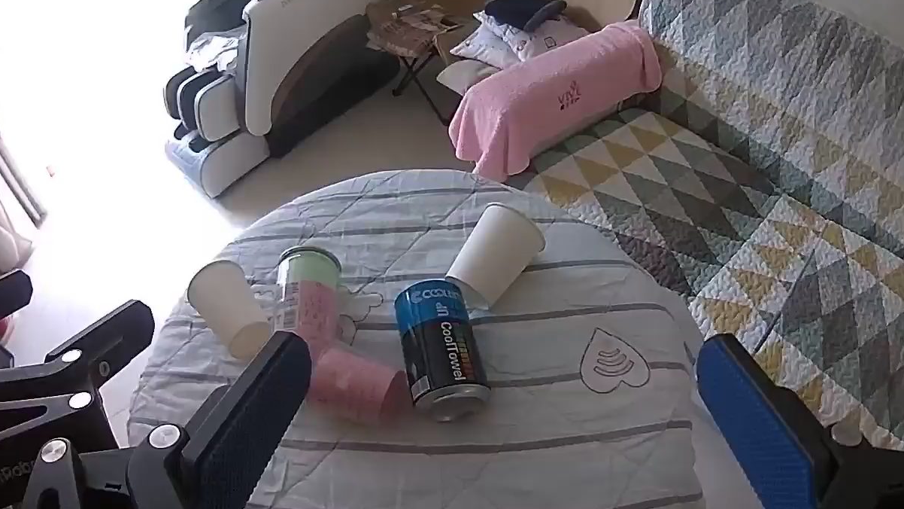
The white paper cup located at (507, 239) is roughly 6.0 cm across.
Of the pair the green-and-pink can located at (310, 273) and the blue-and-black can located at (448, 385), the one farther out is the green-and-pink can.
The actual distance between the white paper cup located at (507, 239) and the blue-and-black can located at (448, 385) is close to 15.6 cm.
